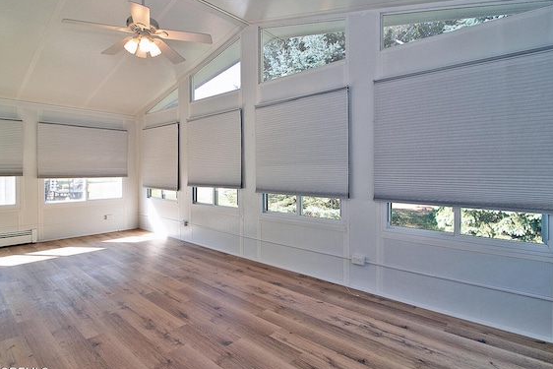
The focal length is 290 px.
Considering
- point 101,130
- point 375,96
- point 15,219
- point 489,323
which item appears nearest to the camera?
point 489,323

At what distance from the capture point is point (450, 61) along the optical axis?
2861 mm

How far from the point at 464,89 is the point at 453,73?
194 millimetres

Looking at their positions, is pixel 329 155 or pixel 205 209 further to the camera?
pixel 205 209

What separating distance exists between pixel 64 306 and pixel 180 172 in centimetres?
326

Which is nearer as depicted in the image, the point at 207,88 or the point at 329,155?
the point at 329,155

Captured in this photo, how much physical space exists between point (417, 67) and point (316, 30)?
1529mm

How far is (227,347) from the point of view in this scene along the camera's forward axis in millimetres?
2316

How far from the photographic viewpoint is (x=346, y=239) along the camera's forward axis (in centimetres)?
357

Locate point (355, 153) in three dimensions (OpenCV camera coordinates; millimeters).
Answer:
(938, -378, 3481)

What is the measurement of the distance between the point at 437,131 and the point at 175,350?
10.1ft

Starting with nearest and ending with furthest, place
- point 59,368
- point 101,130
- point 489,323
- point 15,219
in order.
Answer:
1. point 59,368
2. point 489,323
3. point 15,219
4. point 101,130

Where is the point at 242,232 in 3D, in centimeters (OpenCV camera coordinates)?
(-56, 79, 471)

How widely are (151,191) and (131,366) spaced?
522 cm

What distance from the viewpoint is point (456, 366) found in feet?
7.09

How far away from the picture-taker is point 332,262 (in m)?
3.71

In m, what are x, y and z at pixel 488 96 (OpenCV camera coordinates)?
(1.88, -0.78, 2.65)

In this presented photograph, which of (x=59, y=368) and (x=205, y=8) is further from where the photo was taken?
(x=205, y=8)

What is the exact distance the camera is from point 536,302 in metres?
2.53

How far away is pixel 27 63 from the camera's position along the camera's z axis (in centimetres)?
422

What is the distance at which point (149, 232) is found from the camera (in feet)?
21.6

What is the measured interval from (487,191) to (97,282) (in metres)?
4.43

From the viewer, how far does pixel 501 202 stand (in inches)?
103
